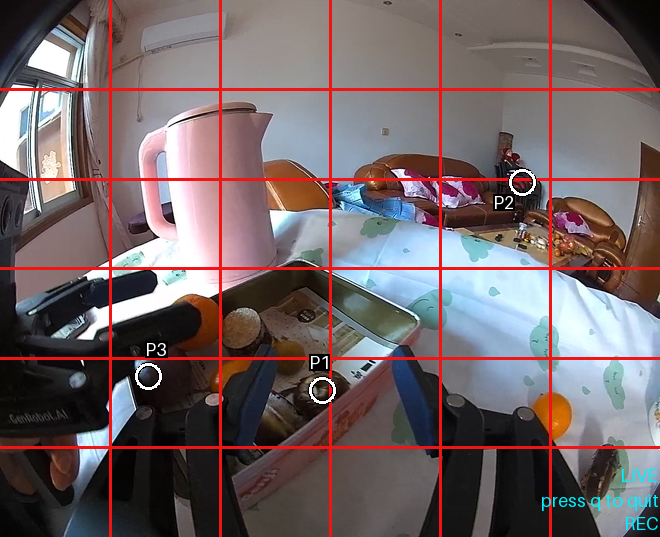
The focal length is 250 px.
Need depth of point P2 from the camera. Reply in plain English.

The z-distance from the camera to point P2 is 265.4 centimetres.

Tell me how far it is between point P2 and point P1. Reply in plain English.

The 3D distance between point P2 and point P1 comes to 400.2 centimetres.

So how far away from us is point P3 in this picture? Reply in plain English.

The estimated depth of point P3 from the camera is 13.0 centimetres.

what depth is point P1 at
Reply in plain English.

From where the picture was taken, point P1 is about 14.3 centimetres away.

